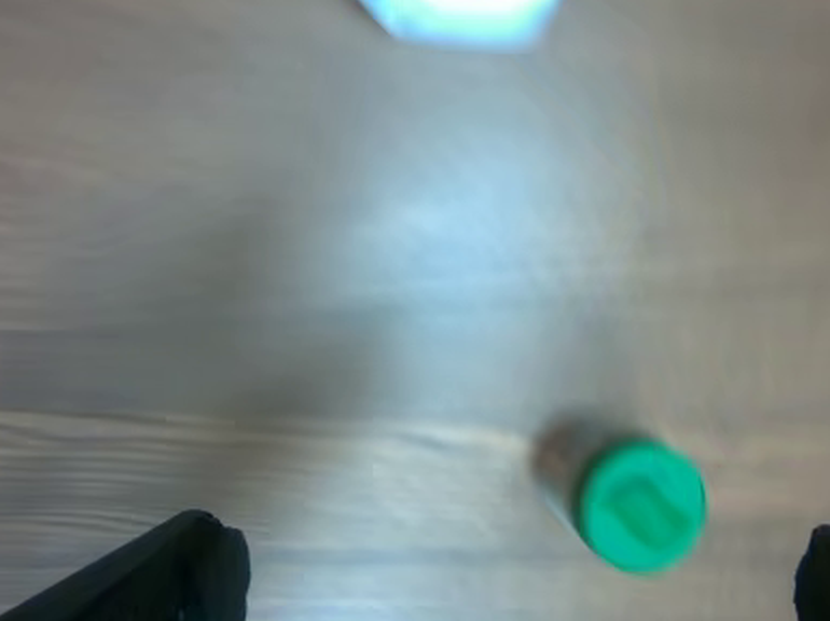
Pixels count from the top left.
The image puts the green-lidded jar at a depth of 35 cm.
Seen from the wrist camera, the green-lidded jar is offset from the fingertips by 6 cm right.
